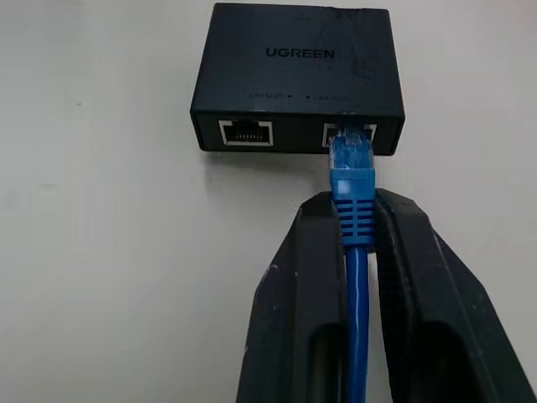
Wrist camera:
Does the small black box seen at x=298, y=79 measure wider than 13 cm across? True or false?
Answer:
False
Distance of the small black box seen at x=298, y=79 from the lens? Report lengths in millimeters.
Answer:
107 mm
